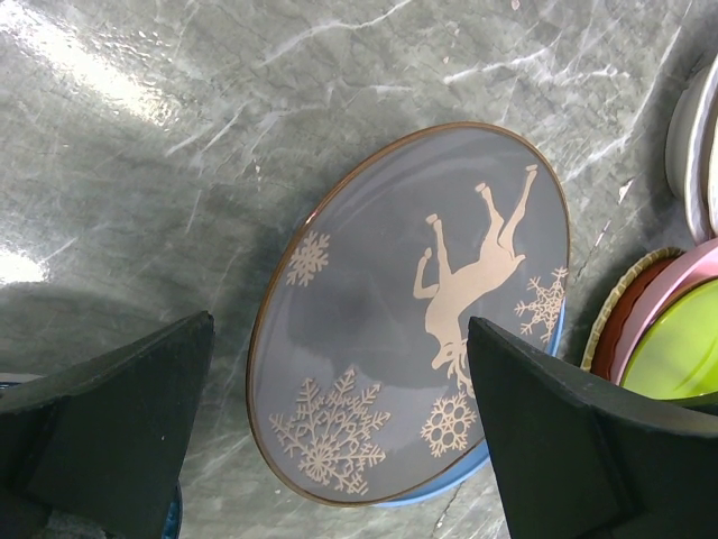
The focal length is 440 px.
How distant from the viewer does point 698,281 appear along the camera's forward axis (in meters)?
0.318

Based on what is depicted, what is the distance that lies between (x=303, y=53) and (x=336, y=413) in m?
0.175

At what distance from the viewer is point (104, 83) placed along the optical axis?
0.549 feet

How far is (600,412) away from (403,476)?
218 millimetres

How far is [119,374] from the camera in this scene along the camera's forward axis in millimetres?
91

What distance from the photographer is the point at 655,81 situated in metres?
0.329

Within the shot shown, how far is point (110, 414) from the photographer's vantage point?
0.289 feet

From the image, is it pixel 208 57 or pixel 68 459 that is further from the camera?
pixel 208 57

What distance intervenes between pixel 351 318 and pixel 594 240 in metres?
0.232

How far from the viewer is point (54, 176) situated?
6.58 inches

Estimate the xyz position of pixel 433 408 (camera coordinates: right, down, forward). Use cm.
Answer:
(4.7, 8.4, 27.0)

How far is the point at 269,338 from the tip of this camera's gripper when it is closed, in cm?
4.5

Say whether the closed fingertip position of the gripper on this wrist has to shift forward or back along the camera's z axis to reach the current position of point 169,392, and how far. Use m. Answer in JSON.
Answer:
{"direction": "back", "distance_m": 0.034}

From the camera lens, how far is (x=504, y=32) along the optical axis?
25.1cm

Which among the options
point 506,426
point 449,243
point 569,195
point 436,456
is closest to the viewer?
point 506,426

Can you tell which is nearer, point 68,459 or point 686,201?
point 68,459

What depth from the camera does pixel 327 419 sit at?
0.727ft

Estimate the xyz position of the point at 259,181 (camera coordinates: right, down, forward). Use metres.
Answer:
(-0.046, -0.042, 0.205)

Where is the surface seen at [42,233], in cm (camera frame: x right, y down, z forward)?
(-12.3, -1.5, 16.9)

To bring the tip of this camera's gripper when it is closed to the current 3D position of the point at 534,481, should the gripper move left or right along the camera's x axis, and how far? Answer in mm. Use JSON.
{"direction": "right", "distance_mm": 44}

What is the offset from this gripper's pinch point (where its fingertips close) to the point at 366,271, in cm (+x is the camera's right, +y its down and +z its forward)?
(1.0, -1.8, 5.7)

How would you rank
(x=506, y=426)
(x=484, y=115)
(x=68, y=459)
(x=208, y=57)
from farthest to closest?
(x=484, y=115), (x=208, y=57), (x=506, y=426), (x=68, y=459)

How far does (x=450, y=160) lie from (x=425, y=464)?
0.186 meters

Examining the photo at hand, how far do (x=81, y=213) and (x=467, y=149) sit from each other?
167mm

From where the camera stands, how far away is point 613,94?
31.0cm

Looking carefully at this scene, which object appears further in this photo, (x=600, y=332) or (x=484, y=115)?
(x=600, y=332)

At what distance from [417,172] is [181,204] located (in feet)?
0.345
